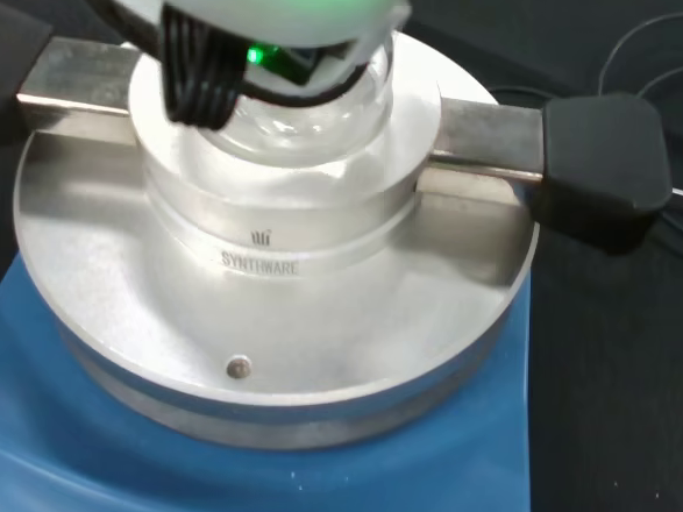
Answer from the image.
What depth does the camera see the spot at (172,160) at? [centimeters]
=> 16.9
Figure out whether the spot at (136,436) or the spot at (618,432) is nearer the camera.
=> spot at (136,436)
Camera distance of the spot at (532,198)? [centimeters]
=> 18.4
